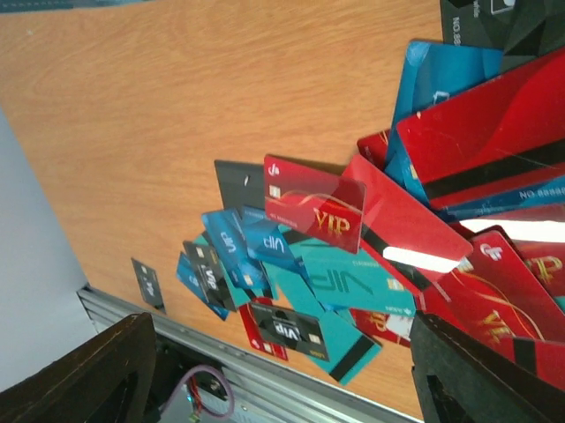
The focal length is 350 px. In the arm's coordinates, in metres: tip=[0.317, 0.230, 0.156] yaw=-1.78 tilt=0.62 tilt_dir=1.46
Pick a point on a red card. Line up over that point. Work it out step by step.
Red card: at (311, 200)
Where the gripper would land: (425, 172)
Offset right in the picture ≈ -0.073 m
Offset up in the picture ≈ -0.040 m
Picture right, in the arm's axes = (cos(yaw), sin(yaw)) = (cos(-1.78), sin(-1.78)) = (-0.208, -0.978)
Picture up, in the arm's axes = (-sin(yaw), cos(yaw)) = (0.978, -0.208)
Move = offset right · picture right + offset up · picture up = -0.073 · (-0.208, -0.978) + (-0.040) · (0.978, -0.208) = (-0.024, 0.080) m
New position = tip + move = (0.317, 0.230) + (-0.024, 0.080) = (0.293, 0.310) m
Distance to move = √((-0.024)² + 0.080²) = 0.084 m
Lined up to begin with (within 0.02 m)? 0.084 ≥ 0.02, so no
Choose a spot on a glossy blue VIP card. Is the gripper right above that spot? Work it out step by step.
Glossy blue VIP card: at (222, 224)
Where the gripper would land: (425, 172)
Offset right in the picture ≈ -0.170 m
Offset up in the picture ≈ -0.095 m
Picture right, in the arm's axes = (cos(yaw), sin(yaw)) = (cos(-1.78), sin(-1.78)) = (-0.208, -0.978)
Picture up, in the arm's axes = (-sin(yaw), cos(yaw)) = (0.978, -0.208)
Move = offset right · picture right + offset up · picture up = -0.170 · (-0.208, -0.978) + (-0.095) · (0.978, -0.208) = (-0.058, 0.186) m
New position = tip + move = (0.317, 0.230) + (-0.058, 0.186) = (0.259, 0.416) m
Distance to move = √((-0.058)² + 0.186²) = 0.195 m
Lined up (within 0.02 m)? 0.195 ≥ 0.02, so no
